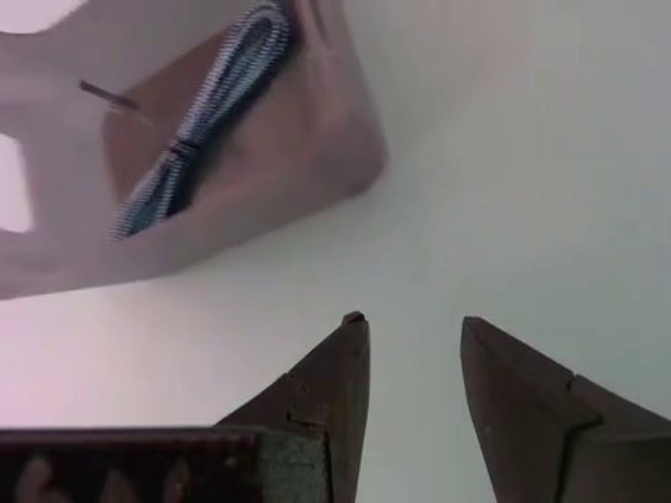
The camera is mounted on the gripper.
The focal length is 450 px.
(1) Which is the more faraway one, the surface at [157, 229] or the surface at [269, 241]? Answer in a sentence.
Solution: The surface at [269, 241] is the more distant one.
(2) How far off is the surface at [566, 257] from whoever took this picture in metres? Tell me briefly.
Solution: Depth: 0.198 m.
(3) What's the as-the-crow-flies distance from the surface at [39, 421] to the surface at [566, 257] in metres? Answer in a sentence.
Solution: I get 0.359 m.
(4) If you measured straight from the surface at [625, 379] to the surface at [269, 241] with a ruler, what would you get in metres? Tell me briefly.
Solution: approx 0.191 m
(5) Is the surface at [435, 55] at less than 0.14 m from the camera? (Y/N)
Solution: N
